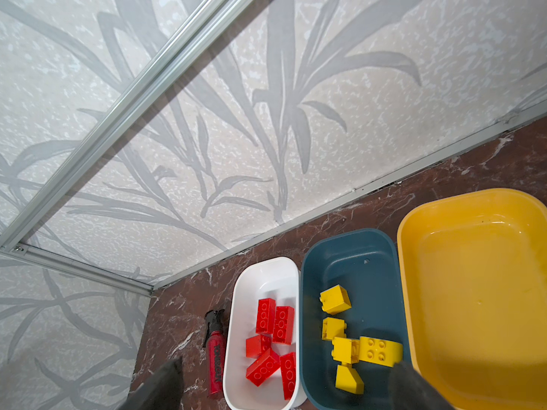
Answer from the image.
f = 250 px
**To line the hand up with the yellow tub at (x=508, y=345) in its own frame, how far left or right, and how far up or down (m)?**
Right by 0.277 metres, down by 0.170 metres.

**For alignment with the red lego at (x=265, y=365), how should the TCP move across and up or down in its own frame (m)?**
Left by 0.027 metres, down by 0.333 metres.

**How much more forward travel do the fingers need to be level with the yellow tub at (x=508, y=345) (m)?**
0.150 metres.

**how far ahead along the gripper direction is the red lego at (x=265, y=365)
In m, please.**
0.247 metres.

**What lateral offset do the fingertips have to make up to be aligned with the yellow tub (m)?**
Right by 0.277 metres.

